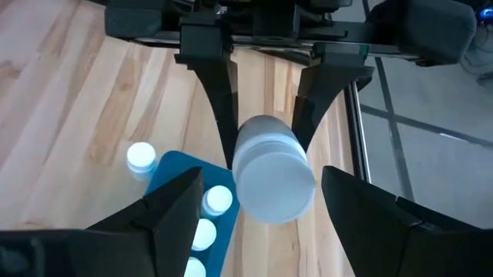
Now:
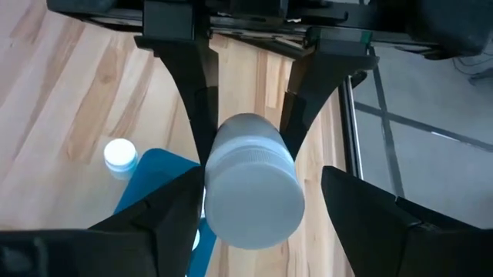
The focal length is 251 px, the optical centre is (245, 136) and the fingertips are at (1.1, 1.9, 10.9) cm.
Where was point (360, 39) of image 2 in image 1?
[359, 52]
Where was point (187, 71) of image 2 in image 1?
[215, 81]
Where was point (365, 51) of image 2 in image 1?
[363, 62]
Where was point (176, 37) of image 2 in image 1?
[209, 54]
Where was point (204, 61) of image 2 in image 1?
[230, 73]
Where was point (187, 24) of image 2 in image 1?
[216, 43]
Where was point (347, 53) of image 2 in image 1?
[348, 64]
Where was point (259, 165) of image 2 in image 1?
[279, 155]
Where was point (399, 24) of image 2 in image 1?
[390, 38]
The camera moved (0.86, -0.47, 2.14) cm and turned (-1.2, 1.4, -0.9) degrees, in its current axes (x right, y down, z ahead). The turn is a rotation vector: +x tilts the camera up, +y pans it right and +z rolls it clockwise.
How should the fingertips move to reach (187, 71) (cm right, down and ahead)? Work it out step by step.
Same point in image 1: (215, 81)
Lens distortion: small
Without the rotation = (215, 81) rotated by (1.2, -1.4, 0.9) degrees = (210, 75)
Disparity in x = 210 − 187 = 23 px
Pixels from centre = 210 − 245 = -35 px
Depth = (focal length × move right − pixels from centre × move ahead) / disparity = (251 × 0.86 − (-35) × 2.14) / 23 = (215.86 − (-74.9)) / 23 = 290.76 / 23 = 12.6 cm
Right of the camera = (x − centre x) × depth / focal length = (187 − 245) × 12.6 / 251 = -2.9 cm
Down from the camera = (y − centre y) × depth / focal length = (71 − 136) × 12.6 / 251 = -3.3 cm
Offset = (right, down, depth) − fingertips = (-2.9, -3.3, 12.6) − (1.1, 1.9, 10.9) = (-4.0, -5.2, 1.7) cm
Between the fingers? no
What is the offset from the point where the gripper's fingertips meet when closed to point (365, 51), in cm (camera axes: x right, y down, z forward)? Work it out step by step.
Same point in image 1: (363, 62)
Lens distortion: small
Without the rotation = (363, 62) rotated by (1.2, -1.4, 0.9) degrees = (357, 59)
Disparity in x = 357 − 365 = -8 px, too small to triangulate
Estimated depth ≈ 10.9 cm
Right of the camera = (x − centre x) × depth / focal length = (365 − 245) × 10.9 / 251 = 5.2 cm
Down from the camera = (y − centre y) × depth / focal length = (51 − 136) × 10.9 / 251 = -3.7 cm
Offset = (right, down, depth) − fingertips = (5.2, -3.7, 10.9) − (1.1, 1.9, 10.9) = (4.1, -5.6, 0.0) cm
Between the fingers? no
